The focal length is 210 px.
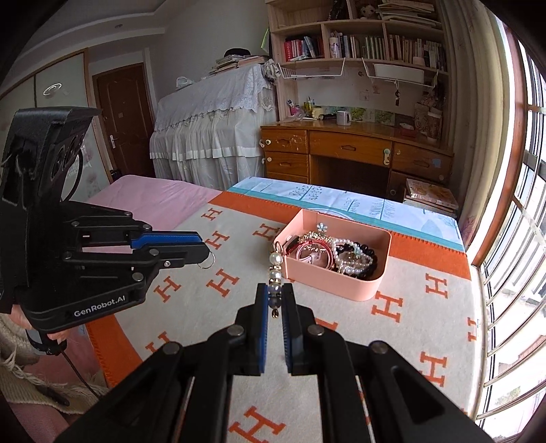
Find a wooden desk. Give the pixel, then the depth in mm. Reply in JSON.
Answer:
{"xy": [351, 150], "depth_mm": 1026}

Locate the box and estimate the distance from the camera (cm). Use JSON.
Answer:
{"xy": [362, 286], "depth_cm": 25.4}

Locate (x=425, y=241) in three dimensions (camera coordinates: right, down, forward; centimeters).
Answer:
(31.4, 1.3, 34.8)

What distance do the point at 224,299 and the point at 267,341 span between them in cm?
10.0

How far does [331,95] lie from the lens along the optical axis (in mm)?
1310

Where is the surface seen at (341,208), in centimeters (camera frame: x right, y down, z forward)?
(16.2, -6.4, 48.0)

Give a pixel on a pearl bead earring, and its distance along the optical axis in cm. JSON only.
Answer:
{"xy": [275, 269], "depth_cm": 13.7}

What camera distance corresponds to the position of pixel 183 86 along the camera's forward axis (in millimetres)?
1580

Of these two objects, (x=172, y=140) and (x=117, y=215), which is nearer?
(x=117, y=215)

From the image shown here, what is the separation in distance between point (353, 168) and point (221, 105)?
3.546 ft

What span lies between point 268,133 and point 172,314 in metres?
1.245

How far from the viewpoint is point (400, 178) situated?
939 millimetres

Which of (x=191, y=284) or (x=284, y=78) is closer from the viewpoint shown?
(x=191, y=284)

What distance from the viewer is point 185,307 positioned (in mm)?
298

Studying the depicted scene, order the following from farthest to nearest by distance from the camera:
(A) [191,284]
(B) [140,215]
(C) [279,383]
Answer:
(B) [140,215], (A) [191,284], (C) [279,383]

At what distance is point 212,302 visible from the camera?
1.000ft

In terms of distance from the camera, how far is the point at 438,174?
2.606 feet

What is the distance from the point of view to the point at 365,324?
24.4cm

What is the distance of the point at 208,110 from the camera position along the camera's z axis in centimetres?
139.4

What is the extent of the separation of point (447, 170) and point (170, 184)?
1538mm
